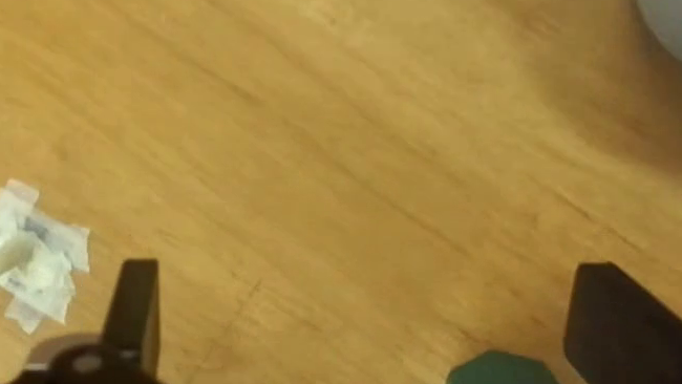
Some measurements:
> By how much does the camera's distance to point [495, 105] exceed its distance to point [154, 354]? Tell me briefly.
My estimate is 11.0 cm.
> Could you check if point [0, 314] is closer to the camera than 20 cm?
No.
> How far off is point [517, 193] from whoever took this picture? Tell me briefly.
Somewhere near 24.6 cm.
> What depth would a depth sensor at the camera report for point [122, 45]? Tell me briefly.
The depth is 25.1 cm.
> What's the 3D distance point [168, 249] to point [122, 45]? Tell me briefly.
~7.0 cm
